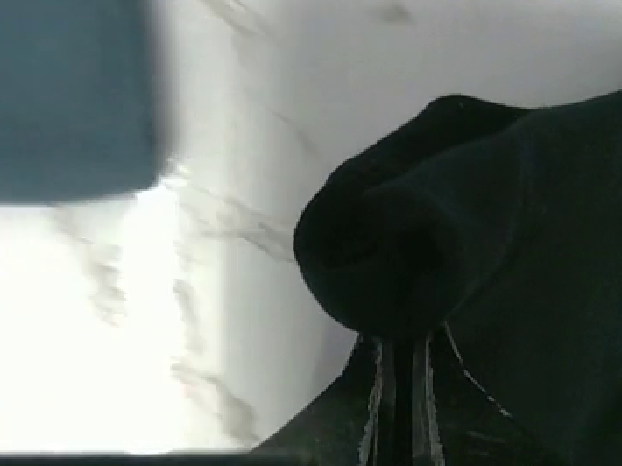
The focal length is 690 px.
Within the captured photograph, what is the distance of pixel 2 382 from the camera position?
229 millimetres

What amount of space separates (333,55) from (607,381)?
0.15m

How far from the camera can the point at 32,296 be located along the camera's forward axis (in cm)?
22.2

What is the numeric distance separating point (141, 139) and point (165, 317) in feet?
0.21

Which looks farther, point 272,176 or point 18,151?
point 272,176

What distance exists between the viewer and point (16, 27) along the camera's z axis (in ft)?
0.58

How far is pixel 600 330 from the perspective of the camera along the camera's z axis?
226 millimetres

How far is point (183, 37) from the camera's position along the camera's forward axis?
206 millimetres

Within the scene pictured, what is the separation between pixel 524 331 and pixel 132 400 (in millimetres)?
131

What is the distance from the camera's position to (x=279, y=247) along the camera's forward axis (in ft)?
0.73

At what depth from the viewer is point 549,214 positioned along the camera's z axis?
207 mm

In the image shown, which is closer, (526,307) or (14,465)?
(14,465)

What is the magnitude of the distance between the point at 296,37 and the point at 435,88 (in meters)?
0.04

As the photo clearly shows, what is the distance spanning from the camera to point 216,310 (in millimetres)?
228

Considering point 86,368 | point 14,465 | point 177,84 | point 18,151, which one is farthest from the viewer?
point 86,368

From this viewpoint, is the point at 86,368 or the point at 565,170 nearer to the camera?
the point at 565,170

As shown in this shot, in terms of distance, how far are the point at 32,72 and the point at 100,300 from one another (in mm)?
74

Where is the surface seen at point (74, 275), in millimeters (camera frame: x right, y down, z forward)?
(-71, 13, 222)

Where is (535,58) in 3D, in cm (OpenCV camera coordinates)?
(7.2, -5.6, 21.4)

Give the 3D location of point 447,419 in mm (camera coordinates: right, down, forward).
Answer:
(18, 24, 87)

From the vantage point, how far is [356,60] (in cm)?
21.0

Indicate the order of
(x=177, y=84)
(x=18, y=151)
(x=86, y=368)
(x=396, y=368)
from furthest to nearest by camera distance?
(x=86, y=368) > (x=177, y=84) > (x=18, y=151) > (x=396, y=368)

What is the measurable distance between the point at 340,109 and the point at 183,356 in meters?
0.10
